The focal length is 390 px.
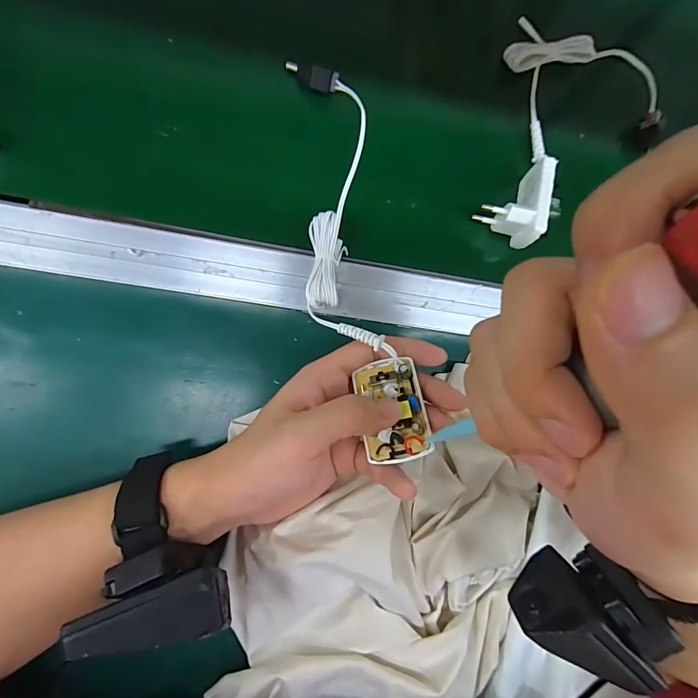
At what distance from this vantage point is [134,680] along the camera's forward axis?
0.26 m

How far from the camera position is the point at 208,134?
423 millimetres

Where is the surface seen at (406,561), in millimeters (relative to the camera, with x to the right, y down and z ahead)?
(36, 132, 243)

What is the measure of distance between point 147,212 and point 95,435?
235 mm

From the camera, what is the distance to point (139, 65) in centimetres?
35.5

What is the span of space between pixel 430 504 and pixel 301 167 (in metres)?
0.43

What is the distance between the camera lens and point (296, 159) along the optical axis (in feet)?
1.61

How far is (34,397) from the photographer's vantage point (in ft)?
0.84

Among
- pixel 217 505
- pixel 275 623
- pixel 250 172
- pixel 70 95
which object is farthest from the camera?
pixel 250 172

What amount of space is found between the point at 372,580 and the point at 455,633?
0.258 ft

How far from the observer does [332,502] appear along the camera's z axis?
24.6cm

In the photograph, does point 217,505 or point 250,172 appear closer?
point 217,505

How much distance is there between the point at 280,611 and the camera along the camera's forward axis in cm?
23.9

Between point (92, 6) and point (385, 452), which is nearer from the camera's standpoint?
point (385, 452)

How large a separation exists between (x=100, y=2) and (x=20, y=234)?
217 mm

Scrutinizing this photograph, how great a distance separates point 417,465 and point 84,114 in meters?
0.38

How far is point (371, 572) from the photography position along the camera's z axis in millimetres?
221

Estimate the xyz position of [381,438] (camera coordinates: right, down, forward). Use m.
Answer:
(0.018, 0.051, 0.224)

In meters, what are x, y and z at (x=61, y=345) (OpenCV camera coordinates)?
(-0.188, -0.002, 0.256)

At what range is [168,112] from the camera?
38.6cm

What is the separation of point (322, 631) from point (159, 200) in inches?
15.75

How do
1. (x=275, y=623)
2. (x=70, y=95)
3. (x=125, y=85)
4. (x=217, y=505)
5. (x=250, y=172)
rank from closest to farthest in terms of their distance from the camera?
(x=217, y=505), (x=275, y=623), (x=70, y=95), (x=125, y=85), (x=250, y=172)

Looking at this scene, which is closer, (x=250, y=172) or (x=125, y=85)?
(x=125, y=85)
